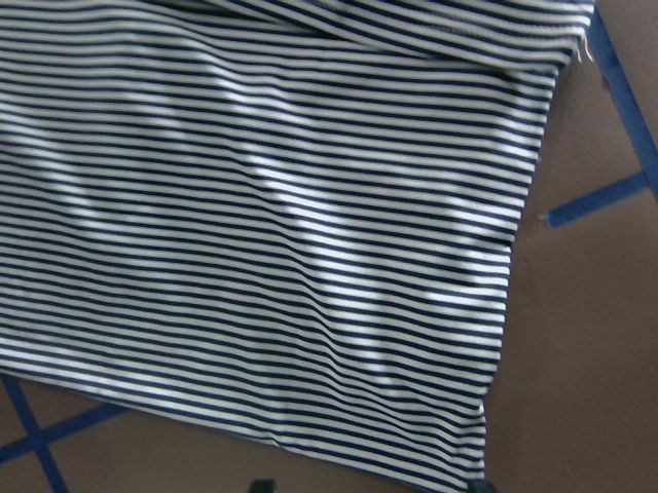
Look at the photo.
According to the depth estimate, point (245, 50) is 28.1 cm from the camera.
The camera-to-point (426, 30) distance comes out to 26.6 cm.
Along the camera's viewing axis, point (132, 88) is 28.3 cm out.
